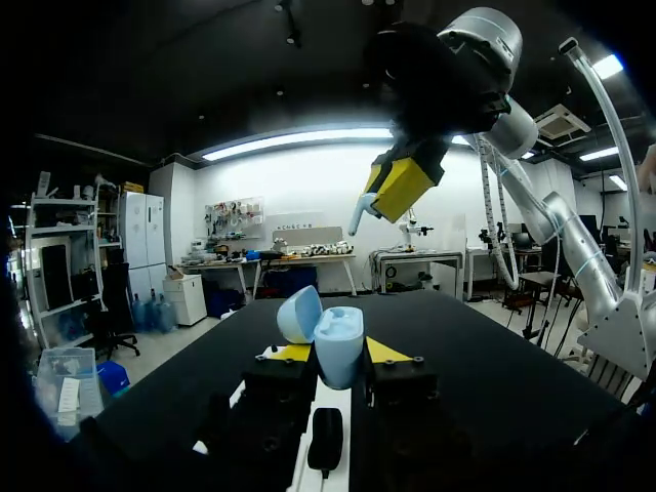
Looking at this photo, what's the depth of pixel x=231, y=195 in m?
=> 3.17 meters
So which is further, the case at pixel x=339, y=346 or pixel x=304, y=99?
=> Pixel x=304, y=99
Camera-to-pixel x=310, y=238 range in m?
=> 3.14 meters
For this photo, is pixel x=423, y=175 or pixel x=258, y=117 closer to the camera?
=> Pixel x=423, y=175
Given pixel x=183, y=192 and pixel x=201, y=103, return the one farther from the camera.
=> Pixel x=183, y=192
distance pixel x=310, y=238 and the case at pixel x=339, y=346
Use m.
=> 3.11 meters
